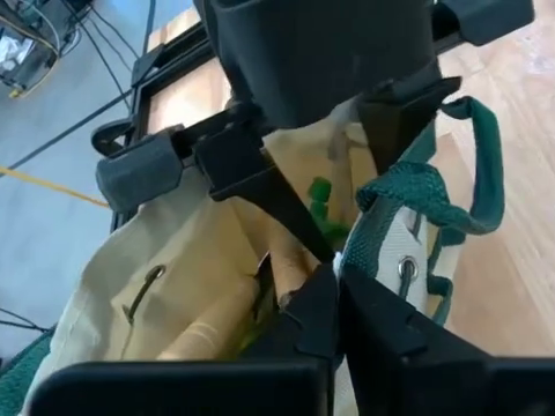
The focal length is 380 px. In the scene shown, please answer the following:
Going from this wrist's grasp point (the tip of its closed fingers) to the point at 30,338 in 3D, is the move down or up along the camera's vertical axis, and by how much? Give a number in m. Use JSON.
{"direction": "down", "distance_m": 0.648}

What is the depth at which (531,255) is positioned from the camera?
221 millimetres

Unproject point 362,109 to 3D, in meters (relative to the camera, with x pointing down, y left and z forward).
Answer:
(-0.049, -0.042, 0.183)

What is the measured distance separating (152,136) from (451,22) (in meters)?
0.12

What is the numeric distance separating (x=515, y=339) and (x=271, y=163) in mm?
177

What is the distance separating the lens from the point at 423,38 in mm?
92

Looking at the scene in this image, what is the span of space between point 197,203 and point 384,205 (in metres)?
0.10

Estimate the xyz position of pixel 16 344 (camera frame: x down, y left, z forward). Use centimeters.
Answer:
(71.4, 135.6, 199.7)

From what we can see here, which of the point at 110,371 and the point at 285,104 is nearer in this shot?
the point at 110,371

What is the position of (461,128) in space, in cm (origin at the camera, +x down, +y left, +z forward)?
(-6.2, -14.4, 28.4)

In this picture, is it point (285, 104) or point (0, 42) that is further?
point (0, 42)

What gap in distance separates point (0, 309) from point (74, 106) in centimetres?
165.8

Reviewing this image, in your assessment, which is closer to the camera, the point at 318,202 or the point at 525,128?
the point at 318,202

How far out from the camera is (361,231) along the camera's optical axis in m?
0.11

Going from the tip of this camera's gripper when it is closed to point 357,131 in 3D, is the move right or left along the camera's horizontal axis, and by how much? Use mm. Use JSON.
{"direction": "right", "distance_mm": 26}

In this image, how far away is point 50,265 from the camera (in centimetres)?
219.1

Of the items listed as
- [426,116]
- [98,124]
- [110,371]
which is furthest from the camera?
[98,124]

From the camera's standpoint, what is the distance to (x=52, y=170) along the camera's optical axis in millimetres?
2768

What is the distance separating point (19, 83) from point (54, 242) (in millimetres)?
2584

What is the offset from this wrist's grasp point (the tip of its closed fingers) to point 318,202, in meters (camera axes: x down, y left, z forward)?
(-0.023, -0.006, 0.085)

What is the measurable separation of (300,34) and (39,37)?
4.80m

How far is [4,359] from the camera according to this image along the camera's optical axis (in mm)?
1999

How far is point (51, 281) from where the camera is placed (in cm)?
210.8

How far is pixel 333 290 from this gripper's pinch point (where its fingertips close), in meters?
0.02

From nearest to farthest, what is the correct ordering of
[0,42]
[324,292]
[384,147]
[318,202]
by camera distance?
1. [324,292]
2. [384,147]
3. [318,202]
4. [0,42]

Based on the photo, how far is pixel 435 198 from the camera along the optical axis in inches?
4.29

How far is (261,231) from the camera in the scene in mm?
196
